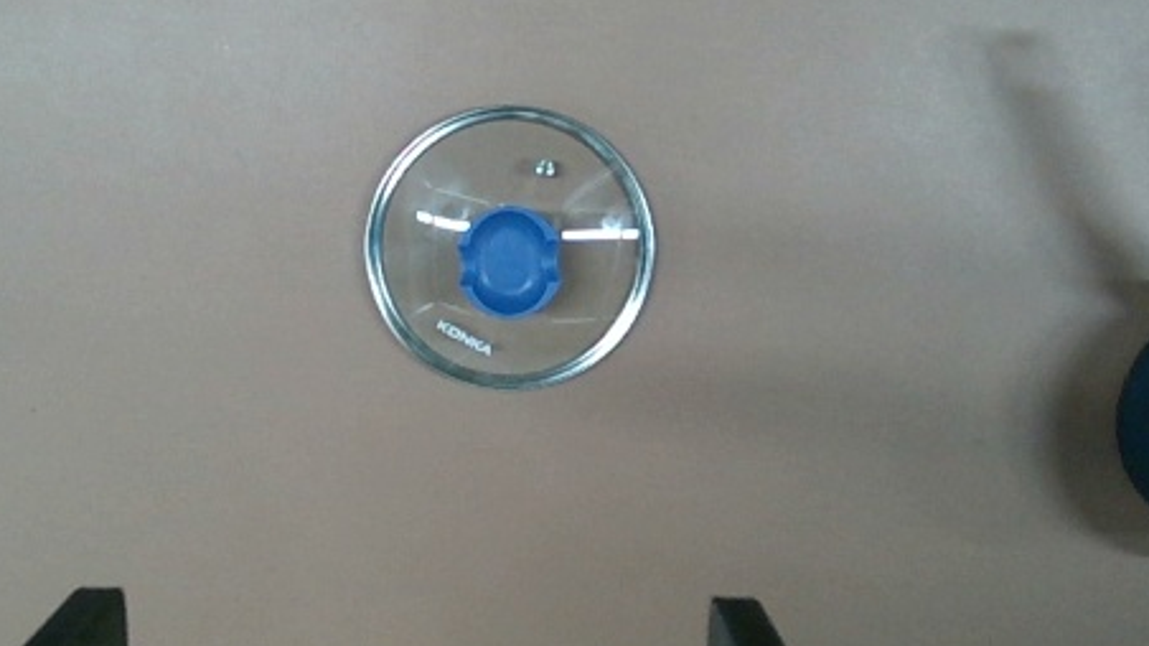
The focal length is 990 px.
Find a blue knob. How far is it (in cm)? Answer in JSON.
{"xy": [509, 250], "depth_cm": 54.1}
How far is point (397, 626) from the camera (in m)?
0.638
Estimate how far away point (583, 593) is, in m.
0.633
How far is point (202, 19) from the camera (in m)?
0.583
